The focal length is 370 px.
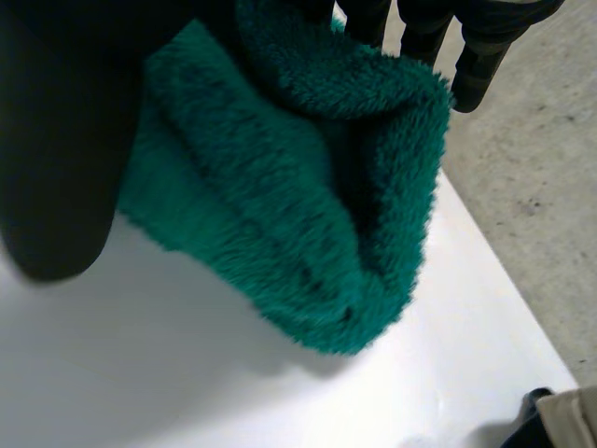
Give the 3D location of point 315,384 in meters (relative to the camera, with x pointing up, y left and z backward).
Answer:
(-0.066, -0.008, -0.149)

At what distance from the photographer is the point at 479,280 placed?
368mm

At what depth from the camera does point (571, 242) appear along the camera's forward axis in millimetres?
449

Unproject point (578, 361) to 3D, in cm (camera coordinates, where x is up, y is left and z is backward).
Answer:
(-16.4, -33.1, -42.5)

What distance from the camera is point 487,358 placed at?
0.264m

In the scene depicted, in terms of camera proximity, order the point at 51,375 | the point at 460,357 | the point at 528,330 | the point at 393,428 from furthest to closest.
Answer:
the point at 528,330, the point at 460,357, the point at 393,428, the point at 51,375

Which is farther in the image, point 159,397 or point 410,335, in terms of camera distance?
point 410,335

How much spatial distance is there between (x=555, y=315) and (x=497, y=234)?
120 mm

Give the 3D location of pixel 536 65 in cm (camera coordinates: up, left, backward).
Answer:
(21.6, -33.7, -50.7)

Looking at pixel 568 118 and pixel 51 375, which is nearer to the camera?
pixel 51 375

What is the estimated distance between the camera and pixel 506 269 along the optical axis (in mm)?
492

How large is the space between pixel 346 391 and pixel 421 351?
71 millimetres

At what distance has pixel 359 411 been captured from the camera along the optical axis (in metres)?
0.153

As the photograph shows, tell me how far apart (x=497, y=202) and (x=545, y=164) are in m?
0.074

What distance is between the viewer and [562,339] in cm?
43.9

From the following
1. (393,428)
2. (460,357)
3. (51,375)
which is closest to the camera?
(51,375)

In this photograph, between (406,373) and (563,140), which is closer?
(406,373)

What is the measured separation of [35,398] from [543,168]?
0.565 m

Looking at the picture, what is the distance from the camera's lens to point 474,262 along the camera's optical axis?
1.295ft

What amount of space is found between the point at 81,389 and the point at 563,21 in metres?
0.658

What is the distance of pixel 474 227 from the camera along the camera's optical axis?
0.506m

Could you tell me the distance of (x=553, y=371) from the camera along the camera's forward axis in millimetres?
385

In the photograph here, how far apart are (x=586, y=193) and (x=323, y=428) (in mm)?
476
